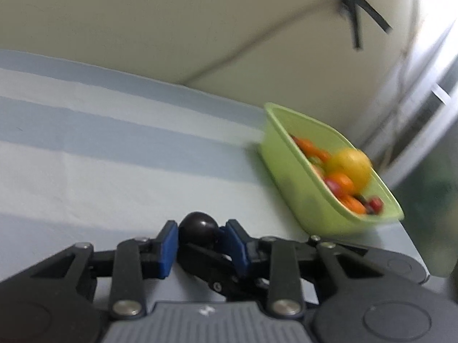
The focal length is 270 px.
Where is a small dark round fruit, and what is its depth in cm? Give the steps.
Position in the image: (198, 230)
Opposite edges: (196, 245), (203, 212)
Size in pixels = √((203 - 196)² + (245 - 212)²) = 34 px
Actual size ≈ 1.9 cm
Depth = focal length × actual size / size in pixels = 270 × 1.9 / 34 = 15.1 cm
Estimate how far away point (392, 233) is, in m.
0.340
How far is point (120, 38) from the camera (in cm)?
31.2
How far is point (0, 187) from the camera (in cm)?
13.5
